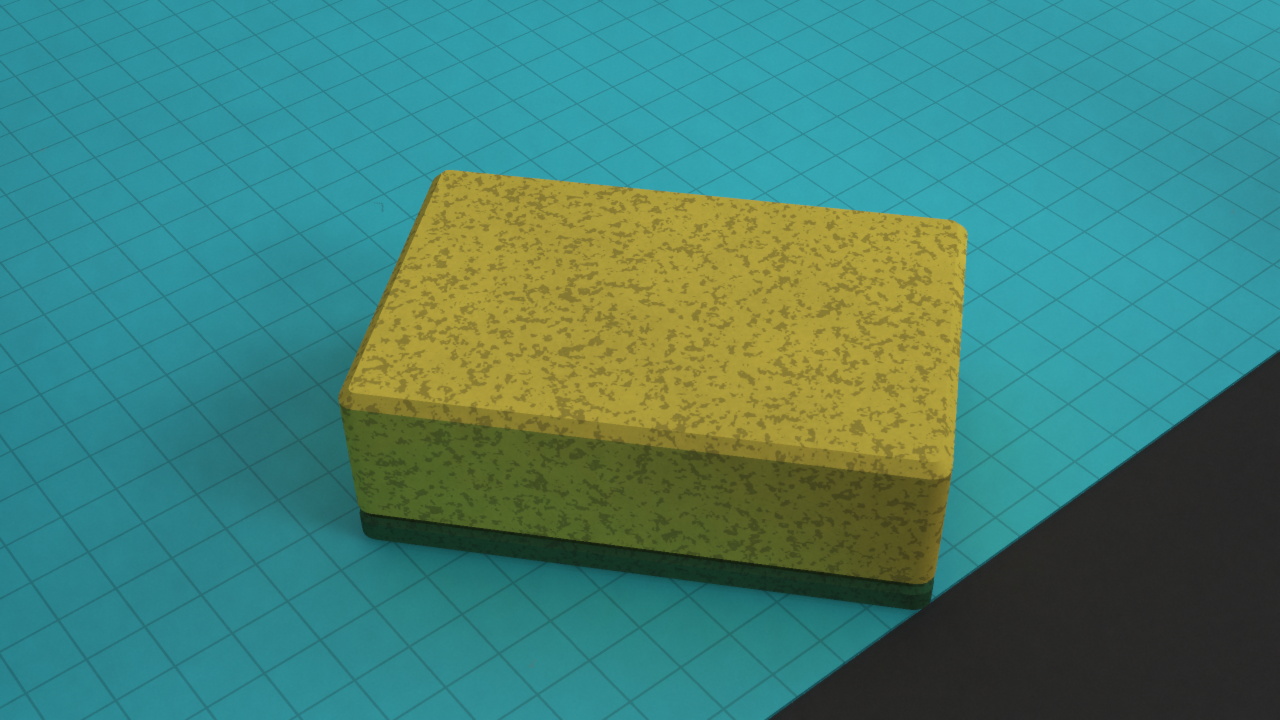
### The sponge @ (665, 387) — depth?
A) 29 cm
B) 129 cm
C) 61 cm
A) 29 cm

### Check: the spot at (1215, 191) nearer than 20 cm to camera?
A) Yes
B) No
B) No

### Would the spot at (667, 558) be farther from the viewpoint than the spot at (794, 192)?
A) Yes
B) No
B) No

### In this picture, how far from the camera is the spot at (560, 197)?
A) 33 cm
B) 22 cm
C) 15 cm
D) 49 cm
A) 33 cm

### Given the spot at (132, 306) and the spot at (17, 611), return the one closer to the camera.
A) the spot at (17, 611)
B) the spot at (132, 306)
A) the spot at (17, 611)

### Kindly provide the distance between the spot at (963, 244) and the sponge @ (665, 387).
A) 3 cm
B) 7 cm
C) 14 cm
B) 7 cm

